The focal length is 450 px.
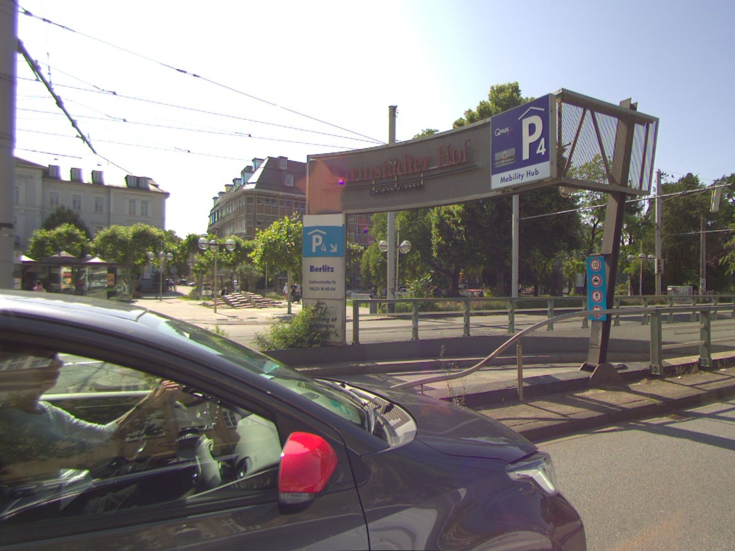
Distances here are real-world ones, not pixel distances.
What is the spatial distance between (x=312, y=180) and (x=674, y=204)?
4384 centimetres

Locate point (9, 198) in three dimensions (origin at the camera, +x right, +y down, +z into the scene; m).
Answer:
(-5.28, -1.10, 7.01)

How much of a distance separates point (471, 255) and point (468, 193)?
2946 cm

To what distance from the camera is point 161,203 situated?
67.1 metres

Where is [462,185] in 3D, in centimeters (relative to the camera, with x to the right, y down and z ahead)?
(158, -143, 742)

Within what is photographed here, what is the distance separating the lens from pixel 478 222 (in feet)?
98.0

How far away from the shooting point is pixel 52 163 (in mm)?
60879

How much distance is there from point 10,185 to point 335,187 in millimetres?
5043

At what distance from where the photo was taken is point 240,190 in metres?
74.3

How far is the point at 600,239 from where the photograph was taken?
6616mm

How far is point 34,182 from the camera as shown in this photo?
2320 inches

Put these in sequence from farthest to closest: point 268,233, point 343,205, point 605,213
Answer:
point 268,233 → point 343,205 → point 605,213

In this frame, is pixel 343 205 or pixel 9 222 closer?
pixel 9 222

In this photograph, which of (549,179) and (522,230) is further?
(522,230)

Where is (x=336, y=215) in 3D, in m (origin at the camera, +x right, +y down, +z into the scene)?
(-0.58, -1.13, 8.90)

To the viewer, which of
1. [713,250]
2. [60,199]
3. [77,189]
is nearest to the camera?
[713,250]

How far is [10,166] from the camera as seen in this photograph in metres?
6.86

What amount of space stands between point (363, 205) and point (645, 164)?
15.8 feet

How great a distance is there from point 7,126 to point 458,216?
84.2ft

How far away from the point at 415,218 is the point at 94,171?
147 feet

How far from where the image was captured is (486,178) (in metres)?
6.98

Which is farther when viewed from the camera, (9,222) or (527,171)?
(9,222)

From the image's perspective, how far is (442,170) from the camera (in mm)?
7682
